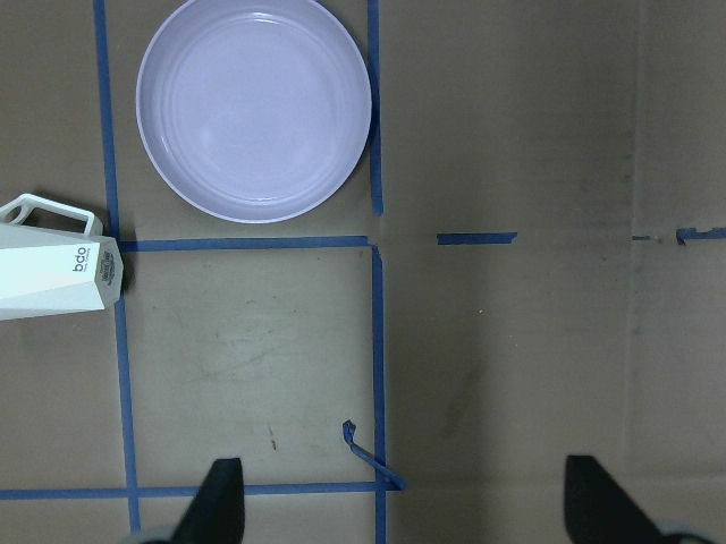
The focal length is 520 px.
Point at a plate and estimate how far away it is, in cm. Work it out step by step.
Pixel: (253, 87)
Edge pixels: (136, 111), (370, 111)
Span in the image = 370 - 136 = 234 px
Actual span ~ 19.9 cm
Depth = focal length * actual span / span in the image = 520 * 19.9 / 234 = 44.2 cm
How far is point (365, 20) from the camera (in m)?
0.462
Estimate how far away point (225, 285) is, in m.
0.488
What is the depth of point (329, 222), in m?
0.483
